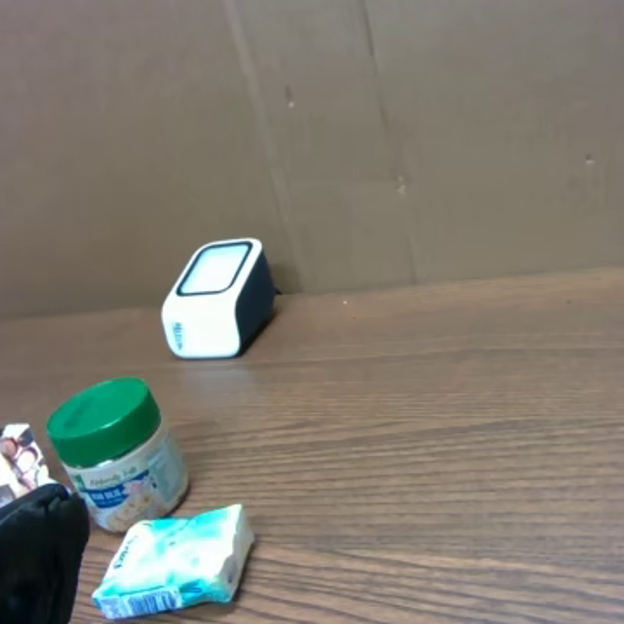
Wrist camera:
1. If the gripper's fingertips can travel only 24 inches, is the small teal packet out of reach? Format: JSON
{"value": false}
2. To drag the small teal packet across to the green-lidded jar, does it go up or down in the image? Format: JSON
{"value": "up"}
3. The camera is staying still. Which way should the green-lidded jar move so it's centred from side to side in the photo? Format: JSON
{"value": "right"}
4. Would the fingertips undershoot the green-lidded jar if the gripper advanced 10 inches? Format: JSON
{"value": false}
